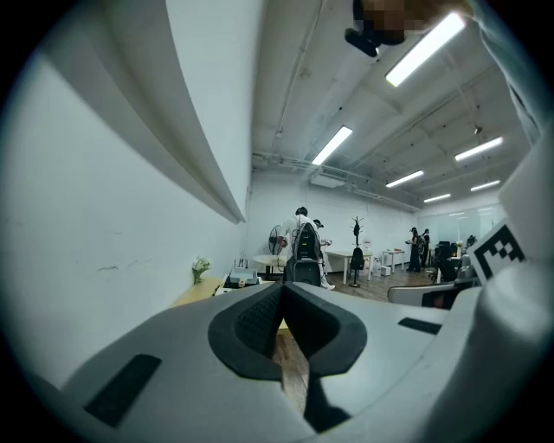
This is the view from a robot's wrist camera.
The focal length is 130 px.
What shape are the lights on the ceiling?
Long, thin rectangles
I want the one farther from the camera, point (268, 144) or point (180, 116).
Point (268, 144).
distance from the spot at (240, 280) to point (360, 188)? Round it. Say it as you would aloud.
Four hundred fifty-four centimetres.
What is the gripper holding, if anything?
Nothing that can be seen
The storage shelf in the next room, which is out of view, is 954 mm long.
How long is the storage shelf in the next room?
954 mm
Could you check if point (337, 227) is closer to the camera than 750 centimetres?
Yes.
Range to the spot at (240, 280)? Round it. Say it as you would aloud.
Sixty-eight centimetres.
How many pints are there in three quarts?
There are six pints in three quarts.
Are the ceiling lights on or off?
The ceiling lights are on.
